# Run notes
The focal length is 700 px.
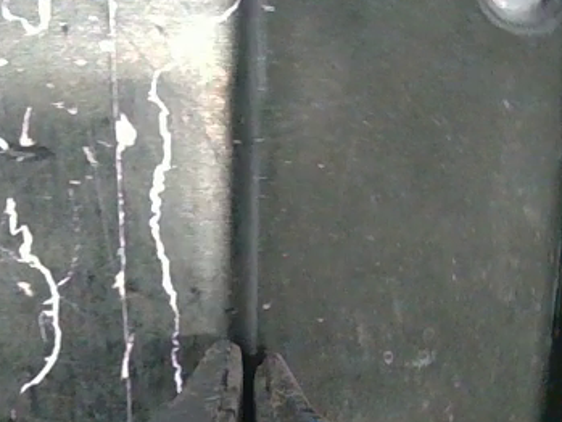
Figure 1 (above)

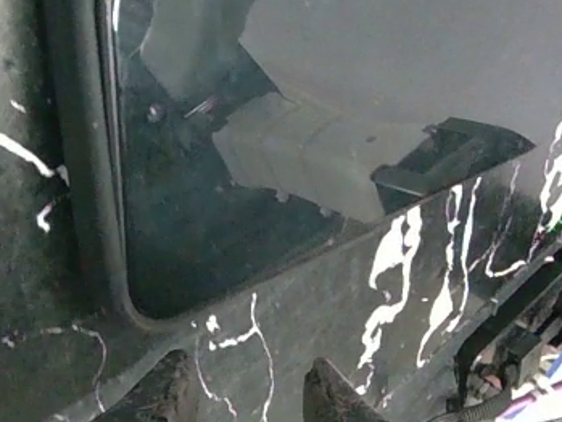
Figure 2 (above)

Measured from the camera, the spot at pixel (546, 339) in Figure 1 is 16.4 cm away.
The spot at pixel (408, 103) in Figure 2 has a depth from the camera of 17.5 cm.
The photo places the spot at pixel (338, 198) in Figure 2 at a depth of 16.3 cm.
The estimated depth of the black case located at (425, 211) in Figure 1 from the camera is 15.4 cm.
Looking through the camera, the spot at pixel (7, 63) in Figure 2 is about 10.2 cm away.
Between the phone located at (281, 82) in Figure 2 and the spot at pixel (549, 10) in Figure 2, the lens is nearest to the phone located at (281, 82) in Figure 2.
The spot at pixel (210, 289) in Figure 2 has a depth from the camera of 14.3 cm.
